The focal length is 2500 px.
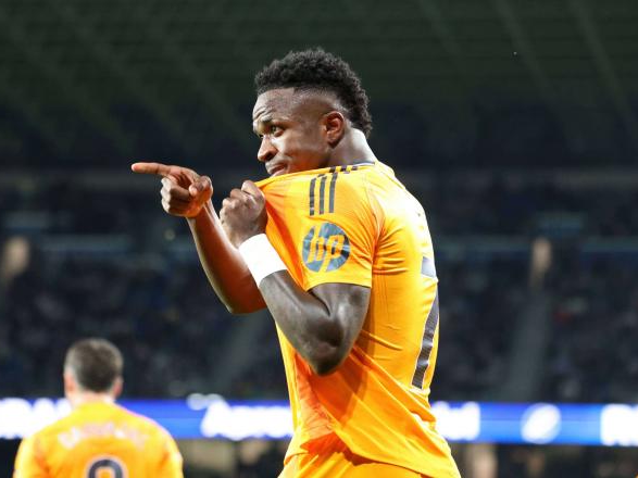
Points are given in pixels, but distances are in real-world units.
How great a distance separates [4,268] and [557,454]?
17227 mm

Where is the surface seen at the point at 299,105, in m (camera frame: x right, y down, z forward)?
(-0.05, -0.33, 6.21)

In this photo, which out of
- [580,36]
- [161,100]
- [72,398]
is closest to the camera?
[72,398]

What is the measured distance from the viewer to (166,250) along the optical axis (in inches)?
2074

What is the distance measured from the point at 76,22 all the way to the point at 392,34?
570 centimetres

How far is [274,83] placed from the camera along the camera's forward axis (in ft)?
20.7

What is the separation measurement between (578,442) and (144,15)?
1195cm

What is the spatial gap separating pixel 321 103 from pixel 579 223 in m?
44.1

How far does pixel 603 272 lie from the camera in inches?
1899

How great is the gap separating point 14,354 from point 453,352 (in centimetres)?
814

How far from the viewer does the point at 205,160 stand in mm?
54181

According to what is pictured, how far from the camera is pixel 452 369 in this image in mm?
43007

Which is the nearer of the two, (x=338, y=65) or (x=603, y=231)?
(x=338, y=65)

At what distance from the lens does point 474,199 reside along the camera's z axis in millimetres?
51103

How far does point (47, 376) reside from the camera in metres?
44.1

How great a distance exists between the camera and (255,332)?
1890 inches

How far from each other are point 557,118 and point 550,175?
4.24ft

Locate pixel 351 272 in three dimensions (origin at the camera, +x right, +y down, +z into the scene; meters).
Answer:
(0.07, 0.07, 5.62)

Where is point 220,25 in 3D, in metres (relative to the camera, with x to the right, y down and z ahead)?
(-1.79, -3.86, 45.06)

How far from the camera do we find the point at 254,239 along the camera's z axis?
19.5 ft

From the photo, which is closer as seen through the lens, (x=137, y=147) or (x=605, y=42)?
(x=605, y=42)

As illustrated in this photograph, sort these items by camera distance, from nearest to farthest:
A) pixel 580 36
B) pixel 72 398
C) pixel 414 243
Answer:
pixel 414 243 < pixel 72 398 < pixel 580 36

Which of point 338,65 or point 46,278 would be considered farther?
point 46,278
